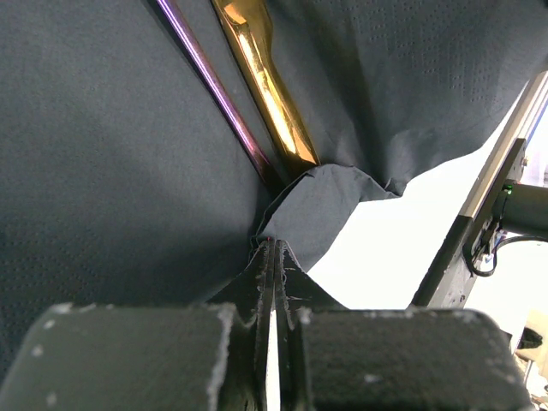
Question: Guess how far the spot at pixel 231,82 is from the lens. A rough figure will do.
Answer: Approximately 12 centimeters.

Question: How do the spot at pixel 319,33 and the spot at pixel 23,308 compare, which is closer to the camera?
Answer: That's the spot at pixel 23,308.

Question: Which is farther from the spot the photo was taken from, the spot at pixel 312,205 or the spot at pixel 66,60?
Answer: The more distant is the spot at pixel 312,205.

